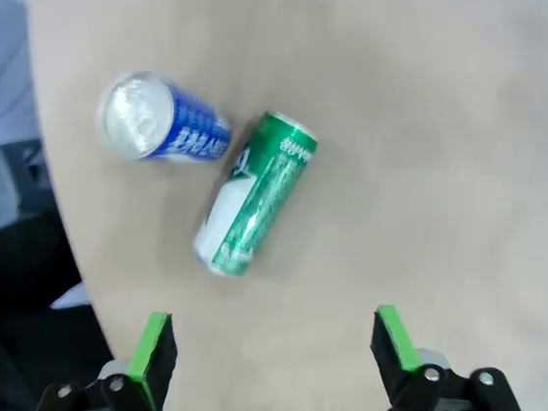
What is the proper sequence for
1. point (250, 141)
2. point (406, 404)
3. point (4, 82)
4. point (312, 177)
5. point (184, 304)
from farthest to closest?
point (4, 82), point (184, 304), point (312, 177), point (250, 141), point (406, 404)

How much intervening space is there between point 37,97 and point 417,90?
416 millimetres

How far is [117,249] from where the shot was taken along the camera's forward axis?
0.346m

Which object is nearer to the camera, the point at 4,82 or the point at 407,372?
the point at 407,372

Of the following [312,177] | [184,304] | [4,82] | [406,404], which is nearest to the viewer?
[406,404]

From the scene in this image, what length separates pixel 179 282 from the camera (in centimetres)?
33.9

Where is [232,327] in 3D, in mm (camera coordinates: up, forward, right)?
(-120, 336, -41)

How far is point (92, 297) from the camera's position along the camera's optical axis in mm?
357

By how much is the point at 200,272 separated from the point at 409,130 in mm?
235

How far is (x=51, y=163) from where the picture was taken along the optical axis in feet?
1.155

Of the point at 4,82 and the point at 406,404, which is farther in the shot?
the point at 4,82

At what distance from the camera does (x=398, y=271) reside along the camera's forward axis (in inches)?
12.18

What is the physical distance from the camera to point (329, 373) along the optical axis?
1.069 ft

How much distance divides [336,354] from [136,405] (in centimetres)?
27.8

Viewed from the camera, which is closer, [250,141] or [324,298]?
[250,141]

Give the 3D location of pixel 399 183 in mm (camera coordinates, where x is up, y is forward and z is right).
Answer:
(20, 304, 111)

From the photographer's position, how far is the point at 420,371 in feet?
0.300

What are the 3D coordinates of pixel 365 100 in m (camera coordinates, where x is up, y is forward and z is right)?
(0.094, 0.302, 0.081)

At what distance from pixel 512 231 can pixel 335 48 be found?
0.786 ft

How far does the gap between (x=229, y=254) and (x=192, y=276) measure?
0.078 m

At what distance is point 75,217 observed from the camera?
13.84 inches

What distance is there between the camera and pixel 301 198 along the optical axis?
0.317 m

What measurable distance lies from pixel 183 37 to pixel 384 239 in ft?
0.894
